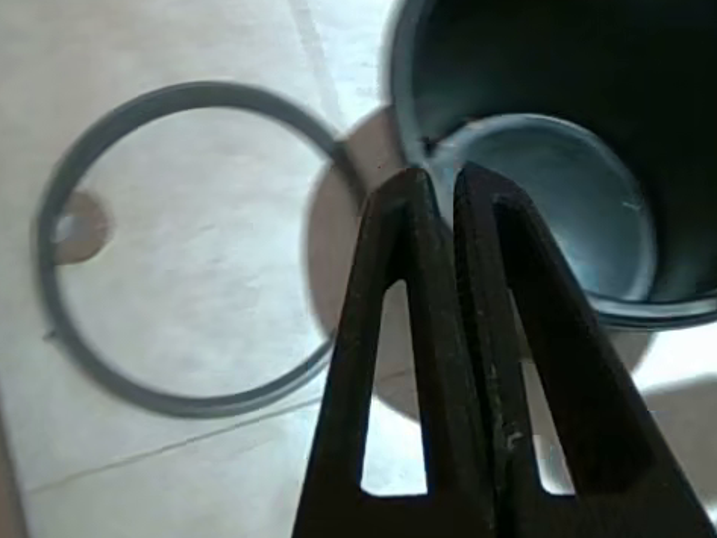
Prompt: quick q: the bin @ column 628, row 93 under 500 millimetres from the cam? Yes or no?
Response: no

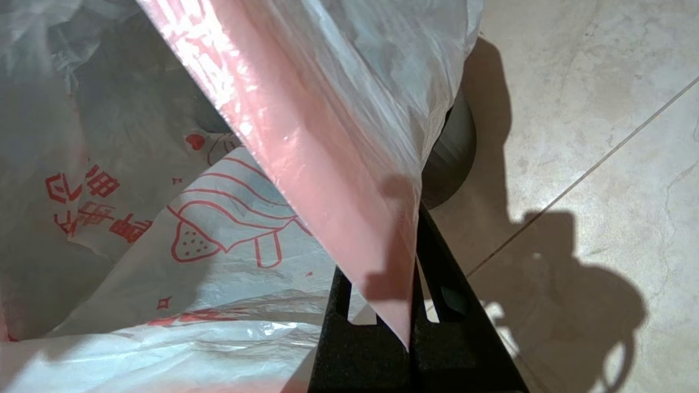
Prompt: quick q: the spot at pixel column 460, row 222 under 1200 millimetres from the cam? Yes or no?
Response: yes

